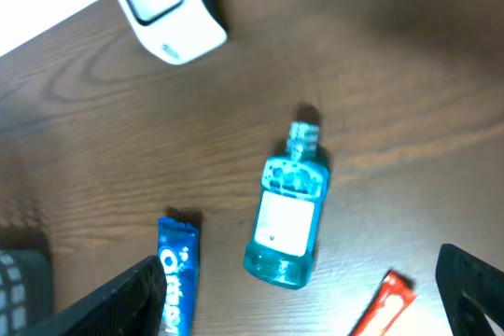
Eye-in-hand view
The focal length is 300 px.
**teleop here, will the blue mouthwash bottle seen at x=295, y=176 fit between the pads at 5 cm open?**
No.

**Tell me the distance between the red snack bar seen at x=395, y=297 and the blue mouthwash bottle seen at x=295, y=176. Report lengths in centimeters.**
15.9

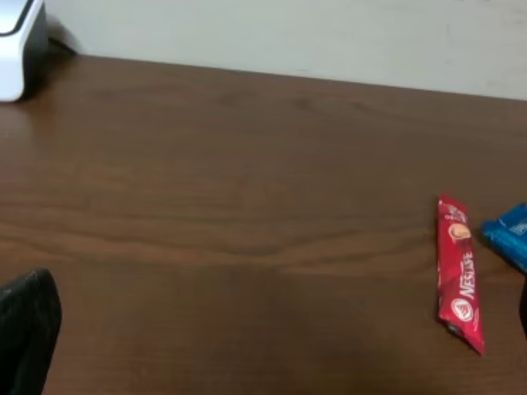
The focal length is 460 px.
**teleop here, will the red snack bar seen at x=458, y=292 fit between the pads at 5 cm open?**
Yes.

